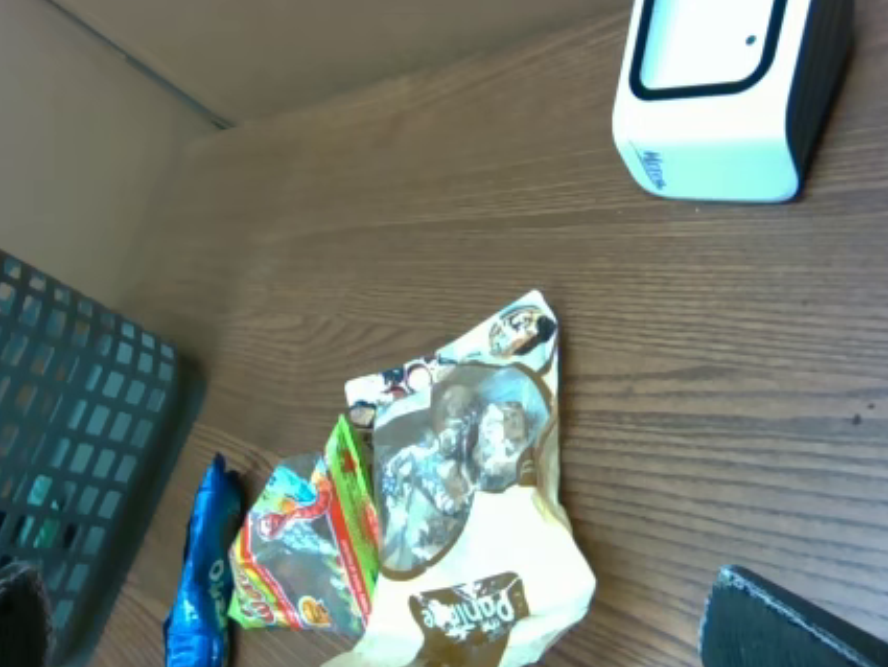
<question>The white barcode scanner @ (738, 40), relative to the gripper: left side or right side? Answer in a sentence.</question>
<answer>The white barcode scanner @ (738, 40) is positioned to the gripper's right.</answer>
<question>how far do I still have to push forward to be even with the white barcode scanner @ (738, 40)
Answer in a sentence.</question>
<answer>In the gripper's forward direction, the gap from the tips to the white barcode scanner @ (738, 40) measures 27.6 cm.</answer>
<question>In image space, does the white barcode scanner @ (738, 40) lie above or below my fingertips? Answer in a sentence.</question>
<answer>In the frame, the white barcode scanner @ (738, 40) is above the fingertips.</answer>
